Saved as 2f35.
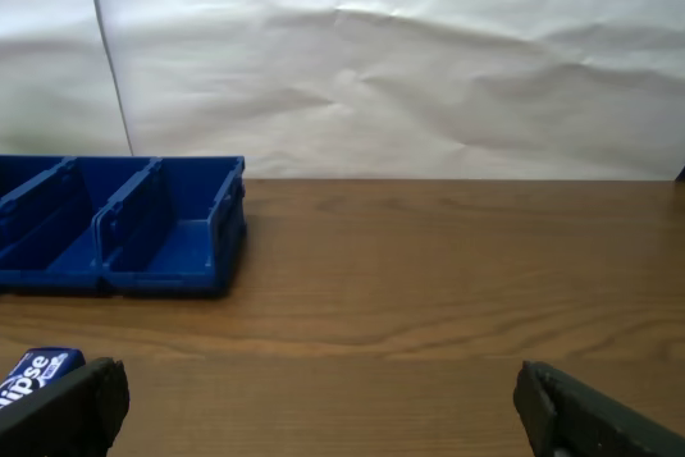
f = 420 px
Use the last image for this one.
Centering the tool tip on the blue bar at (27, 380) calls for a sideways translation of 19 centimeters to the left.
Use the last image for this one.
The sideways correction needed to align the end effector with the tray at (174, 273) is 15 centimeters to the left.
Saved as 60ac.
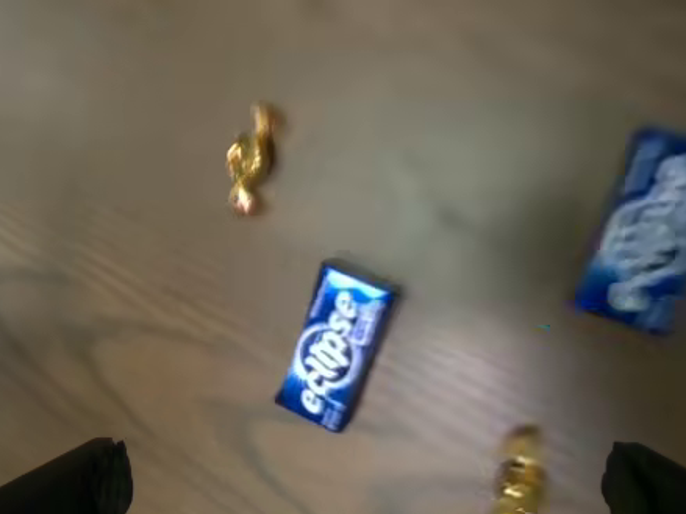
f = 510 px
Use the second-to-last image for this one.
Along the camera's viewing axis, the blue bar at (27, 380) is 25 centimeters out.
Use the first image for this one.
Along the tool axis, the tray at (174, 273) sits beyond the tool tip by 21 centimeters.
